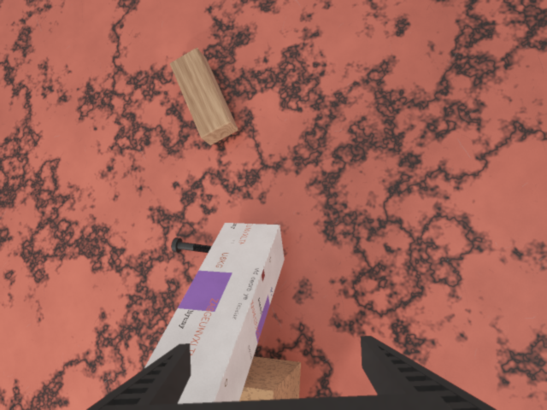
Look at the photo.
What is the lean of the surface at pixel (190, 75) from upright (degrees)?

90

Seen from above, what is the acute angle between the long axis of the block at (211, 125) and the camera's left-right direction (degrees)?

66

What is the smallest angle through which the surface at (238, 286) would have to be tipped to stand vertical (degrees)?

42

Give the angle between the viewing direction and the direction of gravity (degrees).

17

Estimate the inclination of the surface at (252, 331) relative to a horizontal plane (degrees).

90

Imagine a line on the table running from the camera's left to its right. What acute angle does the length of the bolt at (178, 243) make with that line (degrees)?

8

